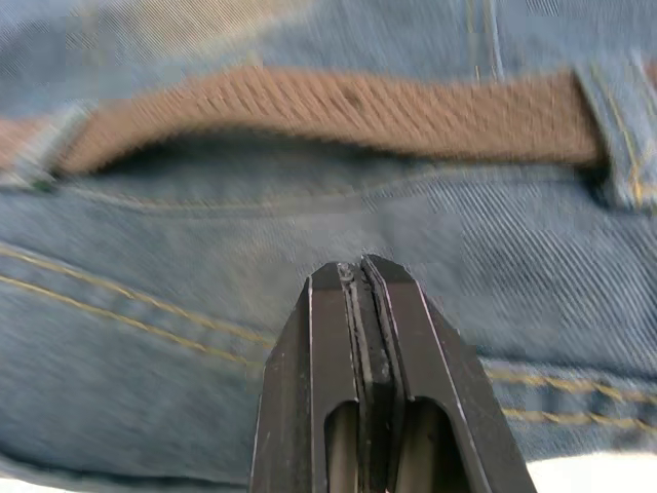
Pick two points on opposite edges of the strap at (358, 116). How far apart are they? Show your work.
Actual size ~ 13.4 cm
Endpoints: (88, 121), (591, 113)
Size in pixels = sqrt((591 - 88)**2 + (121 - 113)**2) = 503 px
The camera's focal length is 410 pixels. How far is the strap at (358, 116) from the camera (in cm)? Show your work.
Distance = focal length * actual size / size in pixels = 410 * 13.4 / 503 = 10.9 cm
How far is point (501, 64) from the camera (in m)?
0.114
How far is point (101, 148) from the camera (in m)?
0.114
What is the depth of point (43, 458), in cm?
9.3
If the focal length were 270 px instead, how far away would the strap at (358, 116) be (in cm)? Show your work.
Distance = focal length * actual size / size in pixels = 270 * 13.4 / 503 = 7.2 cm
